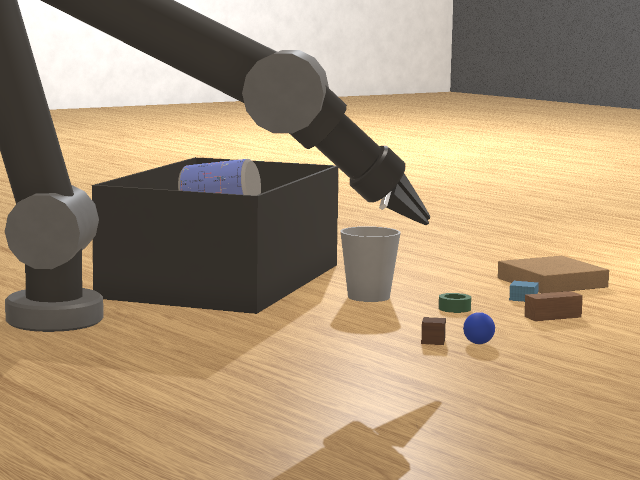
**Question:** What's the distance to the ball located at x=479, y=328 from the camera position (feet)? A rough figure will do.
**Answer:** 6 ft

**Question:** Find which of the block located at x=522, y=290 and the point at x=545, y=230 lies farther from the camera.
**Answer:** the point at x=545, y=230

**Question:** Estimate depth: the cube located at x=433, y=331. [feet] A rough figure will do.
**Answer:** 6 ft

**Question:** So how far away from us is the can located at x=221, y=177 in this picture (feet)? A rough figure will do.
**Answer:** 7 ft

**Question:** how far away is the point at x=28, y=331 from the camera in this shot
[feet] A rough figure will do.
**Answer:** 6 ft

